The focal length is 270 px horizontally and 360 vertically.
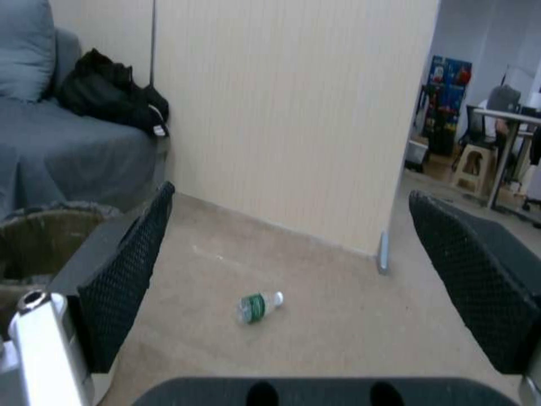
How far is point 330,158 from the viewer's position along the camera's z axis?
132.5 cm

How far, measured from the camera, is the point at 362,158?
50.99 inches

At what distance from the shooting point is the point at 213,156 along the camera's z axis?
4.736 ft

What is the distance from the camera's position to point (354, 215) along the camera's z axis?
1.354 metres

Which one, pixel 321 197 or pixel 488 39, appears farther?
pixel 488 39

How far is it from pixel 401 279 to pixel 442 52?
6804mm

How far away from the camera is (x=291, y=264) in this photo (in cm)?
116.1

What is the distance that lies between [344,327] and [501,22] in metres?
7.402

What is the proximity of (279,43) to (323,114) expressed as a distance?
31.6 cm

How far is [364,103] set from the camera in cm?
124.6

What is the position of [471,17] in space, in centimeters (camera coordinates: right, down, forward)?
(445.9, -313.8, 609.7)

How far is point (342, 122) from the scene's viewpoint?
128.0 cm

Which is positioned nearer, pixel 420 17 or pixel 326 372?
pixel 326 372

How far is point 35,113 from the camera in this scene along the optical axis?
3.559ft

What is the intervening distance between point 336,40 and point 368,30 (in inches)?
5.38

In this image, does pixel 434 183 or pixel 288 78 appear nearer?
pixel 288 78

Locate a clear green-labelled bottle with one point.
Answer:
(258,305)

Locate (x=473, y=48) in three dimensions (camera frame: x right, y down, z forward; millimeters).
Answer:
(4531, -2646, 6162)
